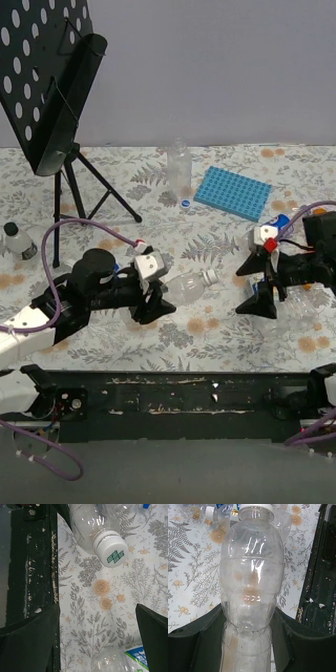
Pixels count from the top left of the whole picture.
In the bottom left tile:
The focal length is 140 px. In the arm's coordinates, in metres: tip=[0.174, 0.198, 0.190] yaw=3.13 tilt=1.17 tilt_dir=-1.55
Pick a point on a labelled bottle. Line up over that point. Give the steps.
Labelled bottle: pixel (127, 659)
Going straight down, the gripper lands at: (106, 620)
Gap right in the picture ~ 0.038 m
Gap up in the picture ~ -0.073 m
Picture right, in the arm's axes = (cos(yaw), sin(yaw)) = (cos(3.13), sin(3.13)) = (-1.000, 0.012)
Picture up, in the arm's axes = (-sin(yaw), cos(yaw)) = (-0.012, -1.000)
Move = gap right * picture right + gap up * picture up = 0.038 * (-1.000, 0.012) + (-0.073) * (-0.012, -1.000) = (-0.037, 0.073) m
Target = tip + move = (0.174, 0.198) + (-0.037, 0.073) = (0.137, 0.271) m
Distance to move = sqrt((-0.037)**2 + 0.073**2) = 0.082 m
Lined up already (within 0.02 m)? 0.082 >= 0.02, so no
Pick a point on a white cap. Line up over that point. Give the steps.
White cap: pixel (113, 553)
Going straight down, the gripper lands at: (106, 620)
Gap right in the picture ~ 0.017 m
Gap up in the picture ~ 0.044 m
Picture right, in the arm's axes = (cos(yaw), sin(yaw)) = (cos(3.13), sin(3.13)) = (-1.000, 0.012)
Picture up, in the arm's axes = (-sin(yaw), cos(yaw)) = (-0.012, -1.000)
Move = gap right * picture right + gap up * picture up = 0.017 * (-1.000, 0.012) + 0.044 * (-0.012, -1.000) = (-0.018, -0.044) m
Target = tip + move = (0.174, 0.198) + (-0.018, -0.044) = (0.156, 0.154) m
Distance to move = sqrt((-0.018)**2 + (-0.044)**2) = 0.048 m
Lined up already (within 0.02 m)? 0.048 >= 0.02, so no
